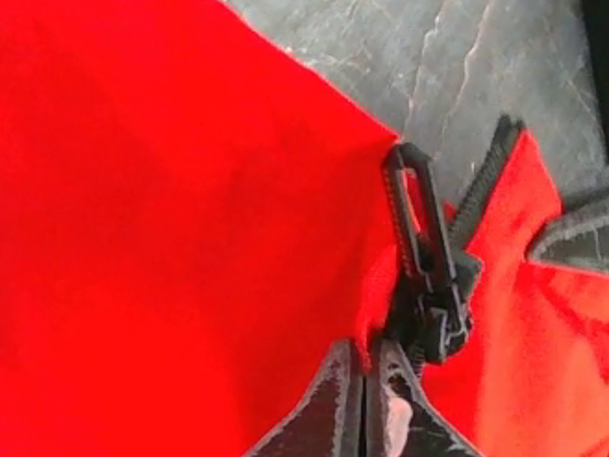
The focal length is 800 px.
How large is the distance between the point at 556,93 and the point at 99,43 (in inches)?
7.87

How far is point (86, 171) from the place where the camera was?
201 millimetres

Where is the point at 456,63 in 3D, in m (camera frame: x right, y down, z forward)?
(0.055, -0.059, 0.285)

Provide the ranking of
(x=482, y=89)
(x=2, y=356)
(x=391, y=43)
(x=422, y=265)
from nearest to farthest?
(x=422, y=265), (x=2, y=356), (x=391, y=43), (x=482, y=89)

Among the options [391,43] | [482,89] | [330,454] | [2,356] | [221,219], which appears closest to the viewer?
[330,454]

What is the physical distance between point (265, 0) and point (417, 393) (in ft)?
0.493

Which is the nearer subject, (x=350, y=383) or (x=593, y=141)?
(x=350, y=383)

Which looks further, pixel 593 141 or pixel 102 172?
pixel 593 141

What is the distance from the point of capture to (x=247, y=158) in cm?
22.6

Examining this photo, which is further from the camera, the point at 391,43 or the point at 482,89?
the point at 482,89

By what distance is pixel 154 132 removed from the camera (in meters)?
0.210

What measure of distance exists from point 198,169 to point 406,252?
0.093 m

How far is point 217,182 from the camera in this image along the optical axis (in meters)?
0.221

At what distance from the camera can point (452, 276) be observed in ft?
0.475

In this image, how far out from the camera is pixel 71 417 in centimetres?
20.2

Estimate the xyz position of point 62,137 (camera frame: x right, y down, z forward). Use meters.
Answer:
(-0.057, -0.021, 0.197)

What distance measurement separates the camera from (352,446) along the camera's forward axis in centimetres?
9.7

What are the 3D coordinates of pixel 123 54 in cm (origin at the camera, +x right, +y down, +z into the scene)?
(-4.4, -4.2, 20.2)

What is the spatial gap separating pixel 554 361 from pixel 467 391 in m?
0.047

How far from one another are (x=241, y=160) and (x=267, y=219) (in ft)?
0.060

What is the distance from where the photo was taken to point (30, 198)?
194mm

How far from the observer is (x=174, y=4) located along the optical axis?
8.18 inches

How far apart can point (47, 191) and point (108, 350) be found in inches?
1.69
